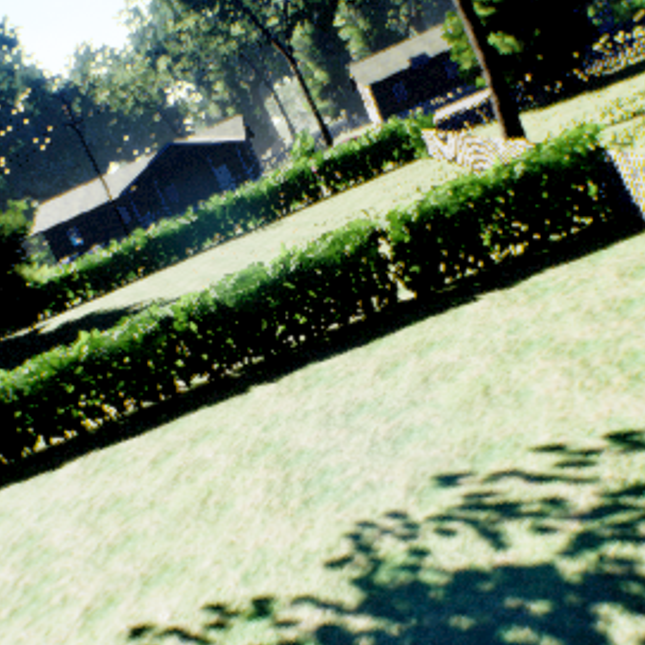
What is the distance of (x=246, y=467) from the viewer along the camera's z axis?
10.7 metres

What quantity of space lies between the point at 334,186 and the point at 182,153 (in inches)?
1086

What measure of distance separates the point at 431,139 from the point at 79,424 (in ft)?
75.6

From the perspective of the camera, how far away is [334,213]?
106 ft

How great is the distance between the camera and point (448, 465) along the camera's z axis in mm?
8544

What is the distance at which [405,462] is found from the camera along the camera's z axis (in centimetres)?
899

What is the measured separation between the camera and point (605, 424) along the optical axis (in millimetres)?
8054

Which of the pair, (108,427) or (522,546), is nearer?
(522,546)

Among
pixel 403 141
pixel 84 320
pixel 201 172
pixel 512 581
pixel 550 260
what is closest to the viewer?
pixel 512 581

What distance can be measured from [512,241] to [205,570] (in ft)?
29.4

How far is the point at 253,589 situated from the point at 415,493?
198cm

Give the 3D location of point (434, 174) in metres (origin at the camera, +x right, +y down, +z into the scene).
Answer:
(4.37, -5.83, 30.48)

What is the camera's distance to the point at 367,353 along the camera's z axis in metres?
13.3

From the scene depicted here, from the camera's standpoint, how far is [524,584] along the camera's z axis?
6252 millimetres

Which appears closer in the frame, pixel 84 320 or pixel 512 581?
pixel 512 581

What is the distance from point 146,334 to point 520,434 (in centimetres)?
853

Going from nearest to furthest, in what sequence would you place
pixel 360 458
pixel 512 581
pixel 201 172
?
1. pixel 512 581
2. pixel 360 458
3. pixel 201 172

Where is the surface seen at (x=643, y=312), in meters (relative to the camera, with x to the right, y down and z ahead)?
(4.23, -0.12, 10.30)

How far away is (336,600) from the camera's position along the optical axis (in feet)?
23.0

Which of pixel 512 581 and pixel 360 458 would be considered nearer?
pixel 512 581

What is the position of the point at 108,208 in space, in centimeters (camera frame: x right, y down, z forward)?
(-1970, -1043, 6887)

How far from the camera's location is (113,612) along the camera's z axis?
27.6ft

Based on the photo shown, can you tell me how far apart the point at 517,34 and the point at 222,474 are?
32581mm
